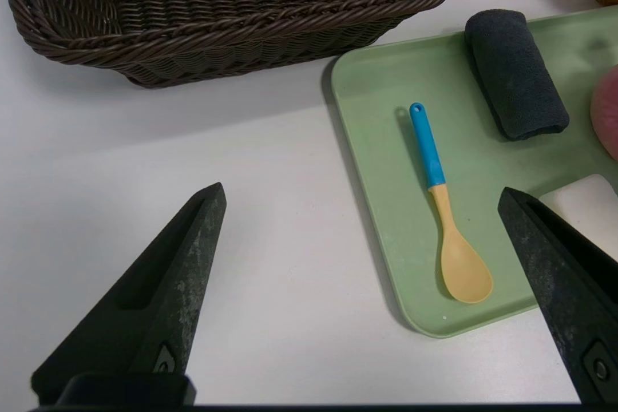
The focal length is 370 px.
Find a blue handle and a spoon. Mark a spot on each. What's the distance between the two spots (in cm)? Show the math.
Blue handle: pixel (426, 141), depth ≈ 32.4 cm
Spoon: pixel (466, 275), depth ≈ 31.0 cm
Offset in the image plane ≈ 12.0 cm
Depth offset = 32.4 - 31.0 = 1.4 cm
Distance = sqrt(offset in the image plane^2 + depth offset^2) = sqrt(12.0^2 + 1.4^2) = 12.1 cm
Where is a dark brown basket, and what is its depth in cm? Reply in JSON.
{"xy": [171, 42], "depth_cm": 23.1}
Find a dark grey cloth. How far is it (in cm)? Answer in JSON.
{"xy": [517, 84], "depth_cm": 32.2}
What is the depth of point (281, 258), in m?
0.304
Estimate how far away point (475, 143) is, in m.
0.349
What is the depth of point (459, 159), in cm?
34.3
